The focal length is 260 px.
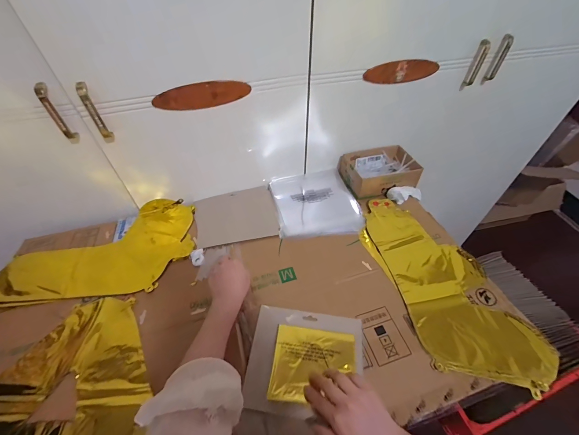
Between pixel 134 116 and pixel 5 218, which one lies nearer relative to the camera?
pixel 134 116

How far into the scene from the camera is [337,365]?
1.468 feet

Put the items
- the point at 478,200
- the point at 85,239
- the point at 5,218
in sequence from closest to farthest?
the point at 85,239 → the point at 5,218 → the point at 478,200

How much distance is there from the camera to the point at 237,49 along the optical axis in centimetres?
61.5

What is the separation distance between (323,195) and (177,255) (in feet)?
1.315

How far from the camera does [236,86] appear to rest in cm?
53.9

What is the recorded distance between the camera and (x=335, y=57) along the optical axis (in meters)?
0.603

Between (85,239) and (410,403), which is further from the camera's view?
(85,239)

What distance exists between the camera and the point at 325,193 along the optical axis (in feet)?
2.422

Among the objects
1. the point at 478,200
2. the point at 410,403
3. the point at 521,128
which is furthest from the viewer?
the point at 478,200

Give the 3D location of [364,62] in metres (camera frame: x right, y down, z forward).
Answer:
(0.174, -0.359, 0.613)

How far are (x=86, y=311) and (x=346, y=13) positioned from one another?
0.796 metres

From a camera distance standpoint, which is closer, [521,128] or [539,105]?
[539,105]

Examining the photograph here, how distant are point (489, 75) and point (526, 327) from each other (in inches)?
25.24

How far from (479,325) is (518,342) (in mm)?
62

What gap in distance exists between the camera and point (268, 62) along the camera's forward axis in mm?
622

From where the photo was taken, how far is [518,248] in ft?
5.515

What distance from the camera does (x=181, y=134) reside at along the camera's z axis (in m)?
0.643

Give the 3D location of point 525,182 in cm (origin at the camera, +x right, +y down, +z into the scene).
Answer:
(116.9, -17.3, 130.3)

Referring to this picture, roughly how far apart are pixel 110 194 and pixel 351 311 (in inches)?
25.26

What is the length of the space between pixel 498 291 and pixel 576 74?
2.543 ft

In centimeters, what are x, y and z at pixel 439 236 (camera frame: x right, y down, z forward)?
(36.8, 4.6, 64.7)

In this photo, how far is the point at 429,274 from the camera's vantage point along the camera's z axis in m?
0.572
